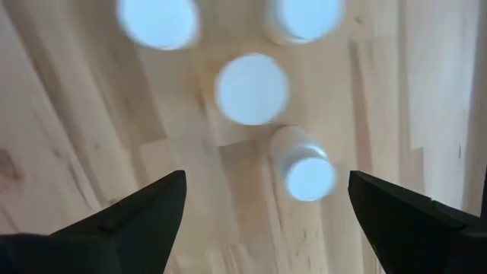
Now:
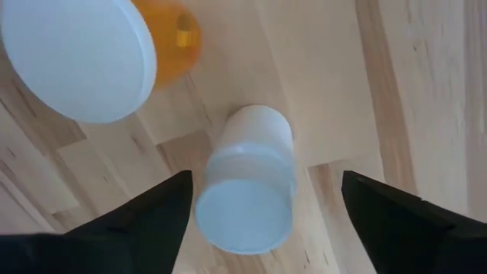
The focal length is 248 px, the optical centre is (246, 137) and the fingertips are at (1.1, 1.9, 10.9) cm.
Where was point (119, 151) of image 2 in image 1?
[189, 150]
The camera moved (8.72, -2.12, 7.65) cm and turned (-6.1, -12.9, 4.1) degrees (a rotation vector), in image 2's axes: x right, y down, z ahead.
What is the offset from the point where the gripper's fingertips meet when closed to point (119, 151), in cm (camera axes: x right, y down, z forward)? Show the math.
Same point in image 1: (189, 150)
Lens distortion: small
With the camera's turn undone = (189, 150) rotated by (6.1, 12.9, -4.1) degrees = (246, 125)
Parallax in x = 246 - 119 = 127 px
Pixels from centre = 246 - 246 = 0 px
Depth = (focal length × move right - pixels from centre × move ahead) / parallax = (248 × 8.72 - 0 × 7.65) / 127 = (2162.56 - 0) / 127 = 2162.56 / 127 = 17.0 cm
Right of the camera = (x - centre x) × depth / focal length = (119 - 246) × 17.0 / 248 = -8.7 cm
Down from the camera = (y - centre y) × depth / focal length = (151 - 137) × 17.0 / 248 = 1.0 cm
Offset = (right, down, depth) - fingertips = (-8.7, 1.0, 17.0) - (1.1, 1.9, 10.9) = (-9.8, -0.9, 6.1) cm
Is that point where the fingertips would close? no
